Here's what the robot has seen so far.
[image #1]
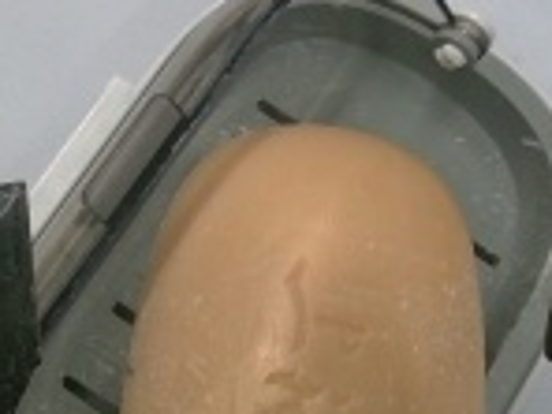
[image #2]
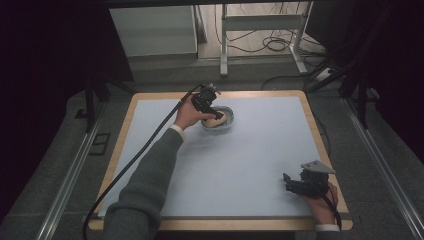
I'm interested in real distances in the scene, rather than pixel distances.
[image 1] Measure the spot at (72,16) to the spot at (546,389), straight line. The segment joining the spot at (72,16) and the spot at (546,389) has a length of 0.151 metres.
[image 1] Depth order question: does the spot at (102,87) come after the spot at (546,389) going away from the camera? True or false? True.
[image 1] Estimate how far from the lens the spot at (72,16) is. The spot at (72,16) sits 0.217 metres from the camera.
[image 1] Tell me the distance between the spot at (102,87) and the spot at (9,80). Between the spot at (102,87) and the spot at (9,80), the distance is 0.025 metres.
